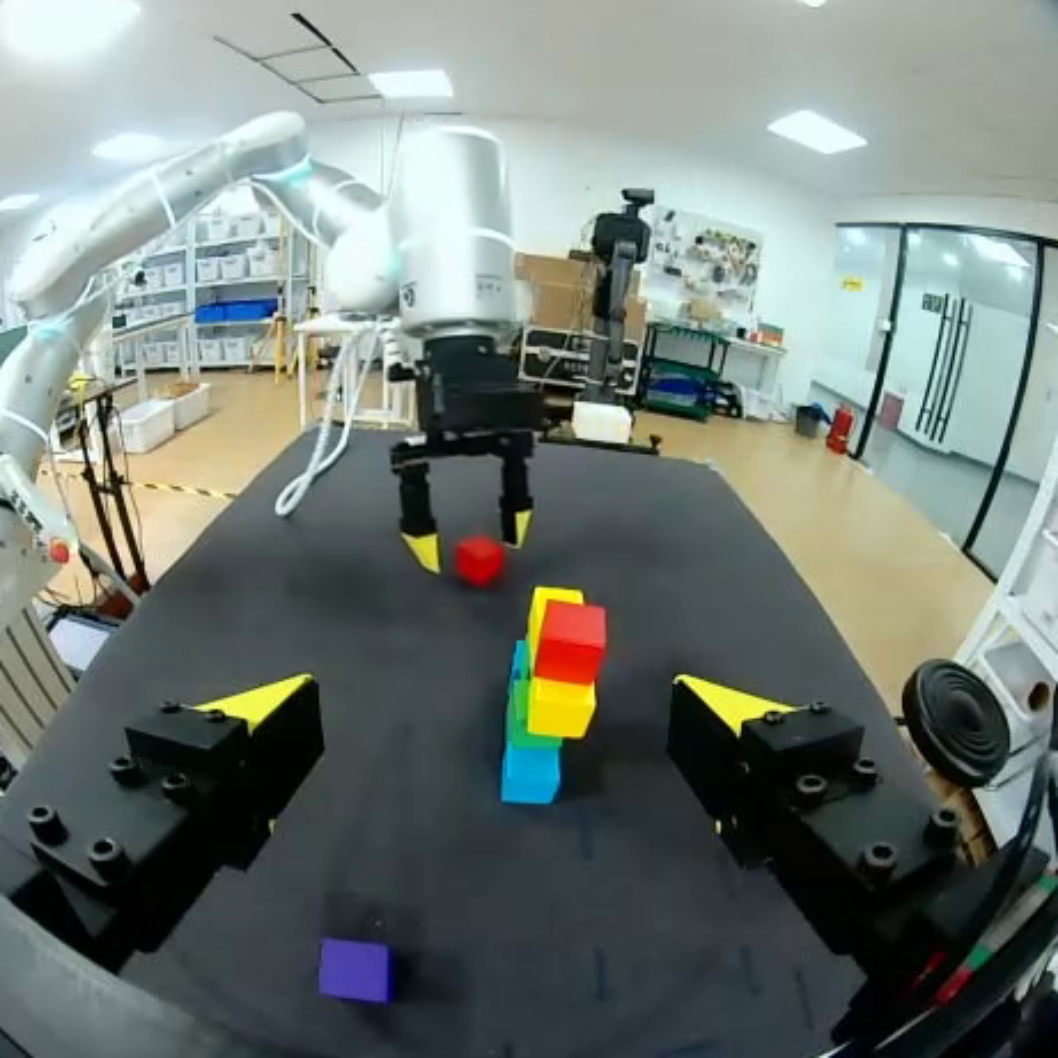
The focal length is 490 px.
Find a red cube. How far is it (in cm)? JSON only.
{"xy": [572, 634], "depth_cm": 22.2}
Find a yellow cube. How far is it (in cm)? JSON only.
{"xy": [561, 708], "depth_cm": 22.6}
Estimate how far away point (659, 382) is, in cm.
392.8
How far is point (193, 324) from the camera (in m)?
3.768
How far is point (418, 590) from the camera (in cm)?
42.0
